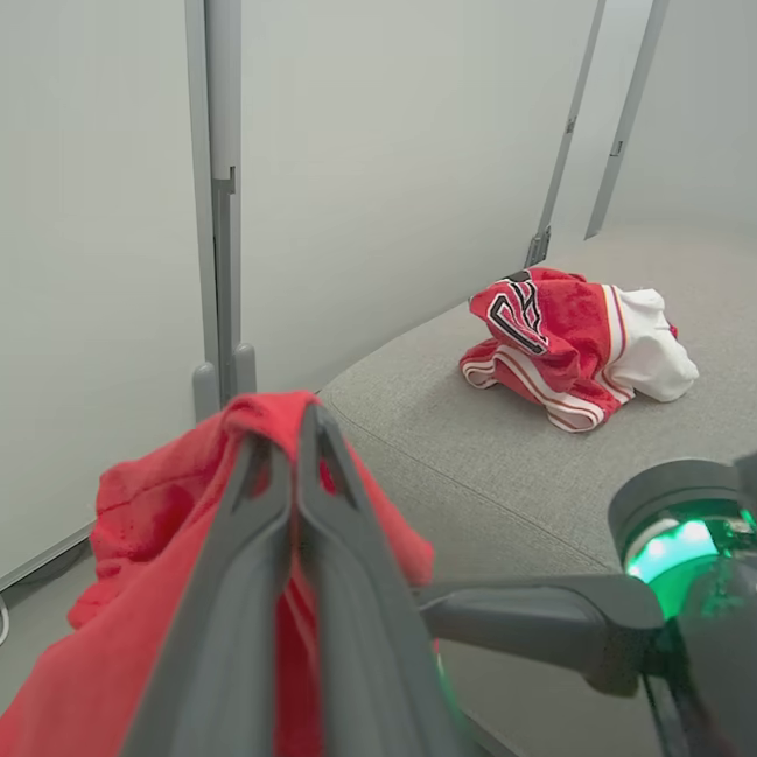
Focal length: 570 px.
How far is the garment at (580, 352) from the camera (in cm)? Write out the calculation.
True span: about 13.1 cm
Edge pixels: (564, 429), (595, 283)
Span in the image = sqrt((595 - 564)^2 + (429 - 283)^2) = 149 px
Depth = focal length * true span / span in the image = 570 * 13.1 / 149 = 50.1 cm
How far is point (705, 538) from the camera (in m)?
0.14
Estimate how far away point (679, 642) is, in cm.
12.4
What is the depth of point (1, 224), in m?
0.54
